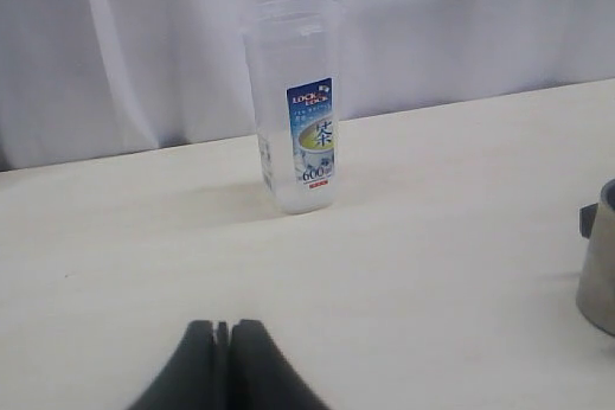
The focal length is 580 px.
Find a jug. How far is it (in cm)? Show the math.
Location: (298, 108)
Opposite edges: (254, 104), (338, 104)
Span in the image = 338 - 254 = 84 px
Physical span: about 6.9 cm
Distance = focal length * physical span / span in the image = 580 * 6.9 / 84 = 47.6 cm
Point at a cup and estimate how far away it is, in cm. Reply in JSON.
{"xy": [602, 274], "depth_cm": 35.3}
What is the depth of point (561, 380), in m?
0.334
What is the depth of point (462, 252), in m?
0.445
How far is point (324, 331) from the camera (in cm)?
39.2
